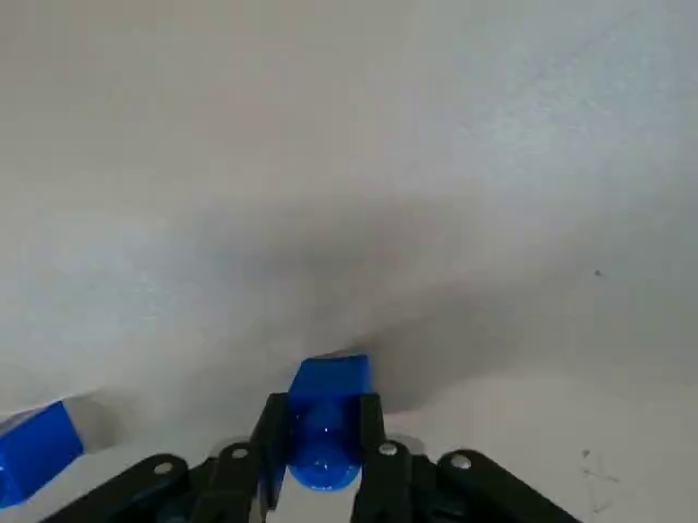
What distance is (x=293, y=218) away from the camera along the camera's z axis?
0.183 m

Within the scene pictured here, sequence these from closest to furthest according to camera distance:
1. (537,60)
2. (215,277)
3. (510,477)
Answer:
1. (510,477)
2. (537,60)
3. (215,277)

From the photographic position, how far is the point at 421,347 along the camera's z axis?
7.32 inches

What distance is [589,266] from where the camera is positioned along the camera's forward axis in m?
0.172

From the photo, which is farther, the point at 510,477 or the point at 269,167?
the point at 269,167

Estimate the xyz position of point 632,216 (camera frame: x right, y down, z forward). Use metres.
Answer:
(0.112, -0.019, 0.167)

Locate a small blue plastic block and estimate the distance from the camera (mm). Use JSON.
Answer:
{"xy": [331, 381], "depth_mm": 167}

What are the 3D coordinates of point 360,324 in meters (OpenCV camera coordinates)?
(0.004, 0.027, 0.188)

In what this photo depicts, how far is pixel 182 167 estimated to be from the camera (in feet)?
0.610

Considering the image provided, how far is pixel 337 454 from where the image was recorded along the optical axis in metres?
0.136

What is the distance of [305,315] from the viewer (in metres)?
0.190

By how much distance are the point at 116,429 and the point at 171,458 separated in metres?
0.135

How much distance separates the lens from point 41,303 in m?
0.207

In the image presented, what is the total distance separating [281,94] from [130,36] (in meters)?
0.071

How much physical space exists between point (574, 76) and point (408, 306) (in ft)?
0.366

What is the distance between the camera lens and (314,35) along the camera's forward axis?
0.556 ft

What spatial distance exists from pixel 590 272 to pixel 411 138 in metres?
0.092

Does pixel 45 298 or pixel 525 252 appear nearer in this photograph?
pixel 525 252
